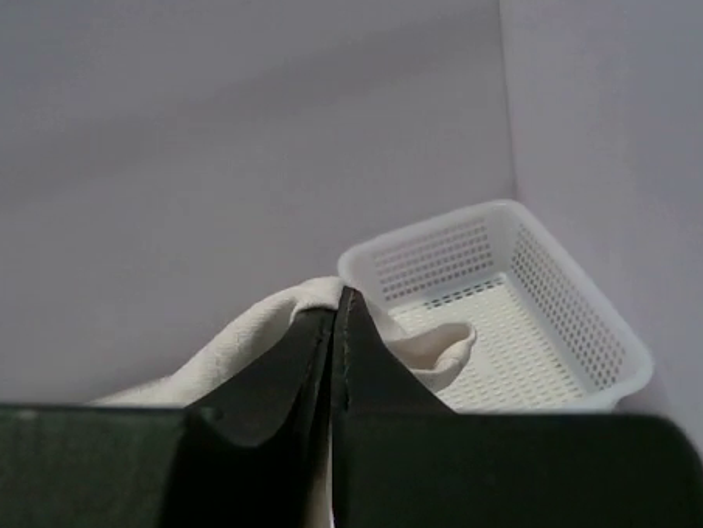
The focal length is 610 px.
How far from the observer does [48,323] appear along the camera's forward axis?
796 mm

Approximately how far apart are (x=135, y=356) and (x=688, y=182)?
0.717 meters

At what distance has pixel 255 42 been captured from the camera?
2.102 feet

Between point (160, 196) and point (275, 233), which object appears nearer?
point (160, 196)

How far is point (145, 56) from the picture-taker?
0.624 m

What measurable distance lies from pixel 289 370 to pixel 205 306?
766 millimetres

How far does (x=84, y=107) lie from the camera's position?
2.109ft

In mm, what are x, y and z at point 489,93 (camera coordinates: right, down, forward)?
(170, -209, 736)

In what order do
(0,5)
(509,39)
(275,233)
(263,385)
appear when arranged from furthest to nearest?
(275,233), (509,39), (0,5), (263,385)

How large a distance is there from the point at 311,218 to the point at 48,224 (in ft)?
1.024

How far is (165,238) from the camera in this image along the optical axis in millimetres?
760

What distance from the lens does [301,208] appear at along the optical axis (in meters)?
0.777

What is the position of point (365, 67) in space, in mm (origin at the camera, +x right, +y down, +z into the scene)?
(16, -224, 683)

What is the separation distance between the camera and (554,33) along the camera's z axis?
22.37 inches

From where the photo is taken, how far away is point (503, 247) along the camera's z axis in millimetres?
846

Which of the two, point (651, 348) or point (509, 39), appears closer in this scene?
point (651, 348)

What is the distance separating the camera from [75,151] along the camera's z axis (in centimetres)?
66.9

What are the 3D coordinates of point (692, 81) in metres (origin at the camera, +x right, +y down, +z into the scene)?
(0.232, -0.124, 0.400)

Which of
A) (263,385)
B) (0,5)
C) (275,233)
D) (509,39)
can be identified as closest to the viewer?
(263,385)

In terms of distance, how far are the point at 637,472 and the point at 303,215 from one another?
2.494ft

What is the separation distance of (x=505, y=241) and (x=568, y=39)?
340 mm

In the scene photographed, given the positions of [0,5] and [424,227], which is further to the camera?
[424,227]

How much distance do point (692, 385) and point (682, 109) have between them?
0.256 meters
